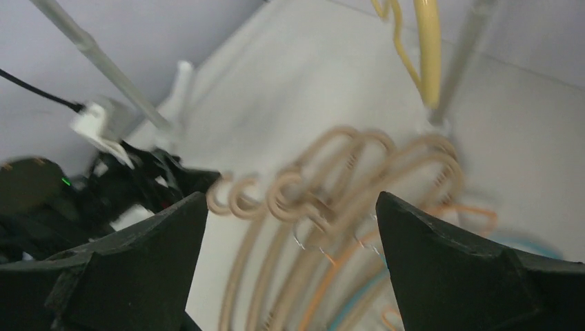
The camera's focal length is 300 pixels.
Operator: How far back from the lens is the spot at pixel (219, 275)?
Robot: Roughly 49.1 centimetres.
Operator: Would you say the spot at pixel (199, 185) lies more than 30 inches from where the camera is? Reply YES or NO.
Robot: NO
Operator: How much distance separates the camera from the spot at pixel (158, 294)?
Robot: Around 9.5 centimetres.
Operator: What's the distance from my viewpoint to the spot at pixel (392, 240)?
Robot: The depth is 12.5 centimetres.
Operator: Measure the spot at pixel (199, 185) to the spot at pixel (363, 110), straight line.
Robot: Looks like 34.2 centimetres.
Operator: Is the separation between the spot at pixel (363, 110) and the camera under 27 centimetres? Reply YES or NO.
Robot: NO
